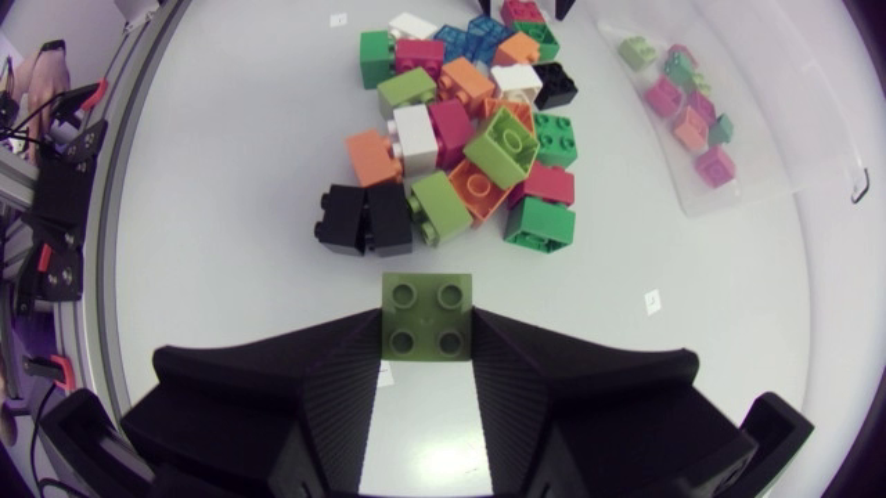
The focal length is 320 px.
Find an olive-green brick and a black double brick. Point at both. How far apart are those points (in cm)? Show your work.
Olive-green brick: at (427, 318), depth ≈ 9.8 cm
Black double brick: at (363, 219), depth ≈ 16.1 cm
Offset in the image plane ≈ 4.8 cm
Depth offset = 16.1 − 9.8 = 6.3 cm
Total distance = √(offset in the image plane² + depth offset²) = √(4.8² + 6.3²) = 7.9 cm
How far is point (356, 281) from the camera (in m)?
0.18
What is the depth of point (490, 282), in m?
0.18
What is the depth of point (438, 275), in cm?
10.1
